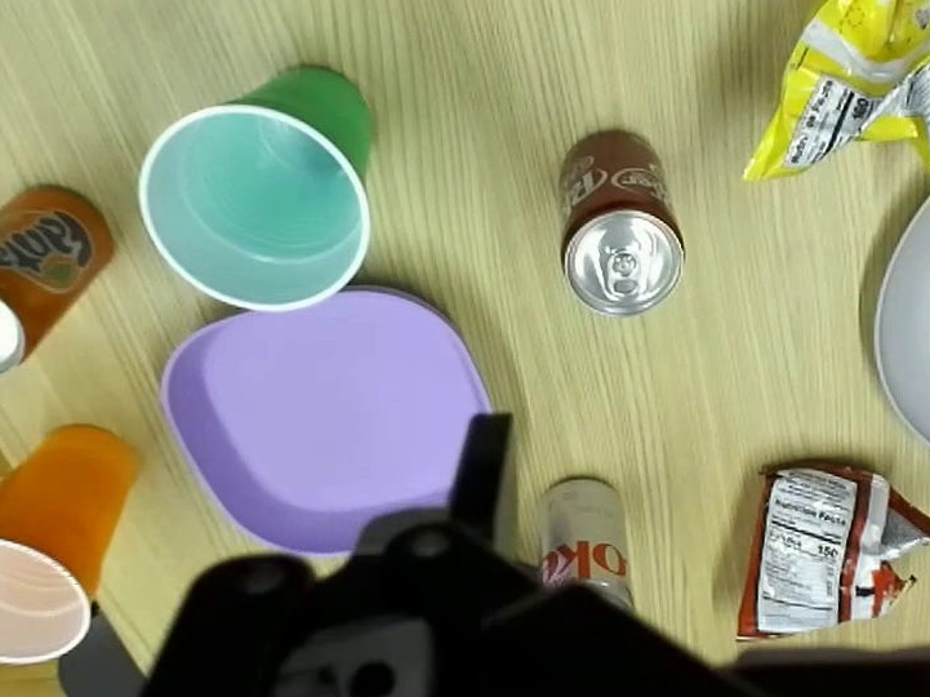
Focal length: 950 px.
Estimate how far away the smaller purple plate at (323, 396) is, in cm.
60.5
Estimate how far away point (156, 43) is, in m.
0.47
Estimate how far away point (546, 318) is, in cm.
55.2
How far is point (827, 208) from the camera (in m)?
0.52
